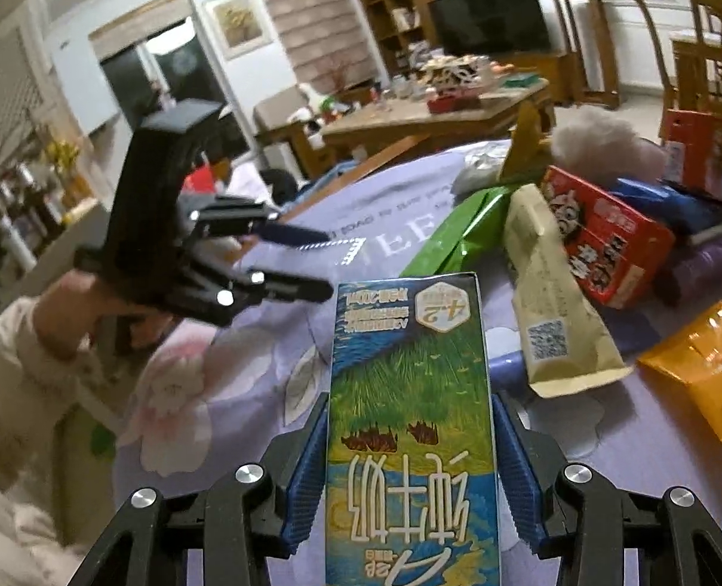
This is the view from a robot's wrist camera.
**What's the z-distance of the spot at (611, 43) from the camera? Round it.**
About 7 ft.

**How much more distant than the spot at (468, 138) is the spot at (277, 14)? Round it.**
About 4 ft.

**Depth of the spot at (167, 68) from the viewer? Round it.**
About 9 ft.

**Checking: how far is the spot at (526, 26) from my camera right now? Round it.**
About 8 ft.

**Work out which of the spot at (492, 438) and the spot at (640, 479) is closer to the camera.**
The spot at (492, 438).

**Is the separation between the milk carton at (412, 454) and the camera under 0.6 ft?**
Yes.

**How far are the milk carton at (412, 454) and the spot at (611, 43) from each other? Round it.**
About 12 ft.

